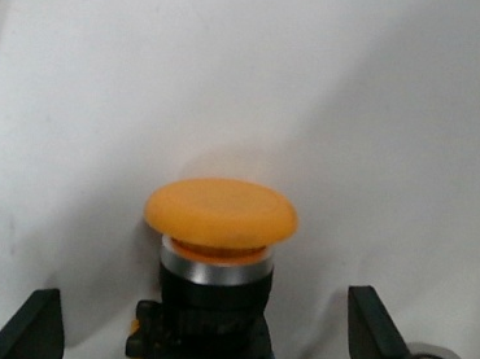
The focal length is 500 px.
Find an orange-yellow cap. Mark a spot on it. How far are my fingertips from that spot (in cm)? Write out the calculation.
Where the fingertips would meet: at (204, 297), depth ~ 16.4 cm
Orange-yellow cap: at (216, 213), depth ~ 11.9 cm
Forward = object depth - fingertip depth = 11.9 - 16.4 = -4.5 cm
Right of the fingertips ~ 0.6 cm
Down from the fingertips ~ -3.6 cm
Straight-line distance = sqrt(forward**2 + right**2 + down**2) = sqrt((-4.5)**2 + 0.6**2 + (-3.6)**2) = 5.8 cm
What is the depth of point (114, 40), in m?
0.14
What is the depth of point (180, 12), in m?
0.14
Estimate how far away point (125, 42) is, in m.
0.14
